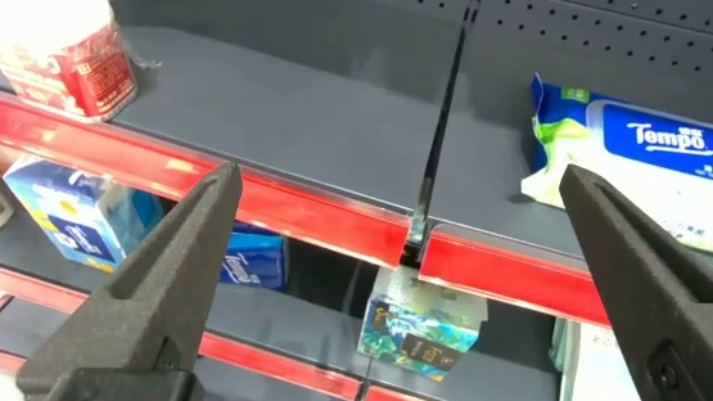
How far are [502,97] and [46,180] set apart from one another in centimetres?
57.8

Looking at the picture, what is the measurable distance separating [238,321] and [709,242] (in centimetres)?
62.7

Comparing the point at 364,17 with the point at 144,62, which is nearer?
the point at 144,62

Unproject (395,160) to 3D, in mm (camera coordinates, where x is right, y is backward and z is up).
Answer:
(31, -341, 33)

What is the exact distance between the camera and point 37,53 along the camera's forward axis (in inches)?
10.81

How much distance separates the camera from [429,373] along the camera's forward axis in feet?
2.148

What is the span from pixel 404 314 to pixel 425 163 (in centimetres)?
25.3

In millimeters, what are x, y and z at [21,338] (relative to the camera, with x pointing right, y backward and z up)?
(-803, -1025, -331)

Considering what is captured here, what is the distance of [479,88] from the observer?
41.7cm

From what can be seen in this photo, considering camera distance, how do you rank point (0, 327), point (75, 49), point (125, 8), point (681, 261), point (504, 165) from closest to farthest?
1. point (681, 261)
2. point (75, 49)
3. point (504, 165)
4. point (125, 8)
5. point (0, 327)

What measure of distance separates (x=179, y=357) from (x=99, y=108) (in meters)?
0.302

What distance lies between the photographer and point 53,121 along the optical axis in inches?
13.02

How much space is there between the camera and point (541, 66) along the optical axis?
1.491 feet

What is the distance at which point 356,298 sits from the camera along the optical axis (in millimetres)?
747

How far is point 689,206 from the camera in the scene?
0.291m

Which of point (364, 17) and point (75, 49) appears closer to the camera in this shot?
point (75, 49)

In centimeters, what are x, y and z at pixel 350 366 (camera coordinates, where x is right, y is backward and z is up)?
(-1.0, -67.8, -26.6)

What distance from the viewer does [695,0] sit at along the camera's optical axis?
413mm

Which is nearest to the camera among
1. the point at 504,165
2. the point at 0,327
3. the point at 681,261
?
the point at 681,261

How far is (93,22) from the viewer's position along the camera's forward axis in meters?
0.281

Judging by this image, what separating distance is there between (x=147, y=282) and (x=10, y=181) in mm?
649

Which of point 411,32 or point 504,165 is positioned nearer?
point 504,165

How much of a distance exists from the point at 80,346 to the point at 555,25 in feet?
1.754
